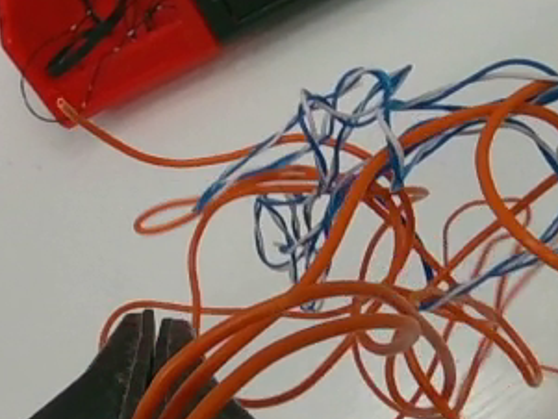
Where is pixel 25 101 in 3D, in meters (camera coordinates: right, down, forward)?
(-0.189, -0.081, 0.527)

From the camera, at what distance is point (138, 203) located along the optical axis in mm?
460

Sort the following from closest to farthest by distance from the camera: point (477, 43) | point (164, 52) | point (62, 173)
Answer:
point (477, 43) < point (164, 52) < point (62, 173)

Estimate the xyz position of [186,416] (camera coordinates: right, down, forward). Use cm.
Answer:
(-1.2, 2.6, 8.9)

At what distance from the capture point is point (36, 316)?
0.472m

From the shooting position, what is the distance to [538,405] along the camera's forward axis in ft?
1.117

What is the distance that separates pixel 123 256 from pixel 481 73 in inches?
9.20

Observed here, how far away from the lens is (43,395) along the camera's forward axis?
454mm

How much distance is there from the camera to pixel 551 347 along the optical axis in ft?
1.131

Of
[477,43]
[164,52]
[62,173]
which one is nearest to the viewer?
[477,43]

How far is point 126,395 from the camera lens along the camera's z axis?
0.314 feet

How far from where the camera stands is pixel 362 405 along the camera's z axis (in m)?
0.371

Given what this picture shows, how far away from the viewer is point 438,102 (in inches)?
15.46

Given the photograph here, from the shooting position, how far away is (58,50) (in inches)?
18.11

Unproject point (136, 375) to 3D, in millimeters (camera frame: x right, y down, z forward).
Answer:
(-21, 24, 104)

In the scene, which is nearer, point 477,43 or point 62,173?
point 477,43

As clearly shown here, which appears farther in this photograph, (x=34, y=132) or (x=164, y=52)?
(x=34, y=132)

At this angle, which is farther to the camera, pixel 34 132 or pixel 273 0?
pixel 34 132

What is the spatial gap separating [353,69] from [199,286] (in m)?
0.152

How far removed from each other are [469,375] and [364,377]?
2.02 inches

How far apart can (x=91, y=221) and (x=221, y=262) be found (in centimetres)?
10.5

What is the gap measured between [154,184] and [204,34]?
0.099m

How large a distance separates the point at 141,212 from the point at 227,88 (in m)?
0.094
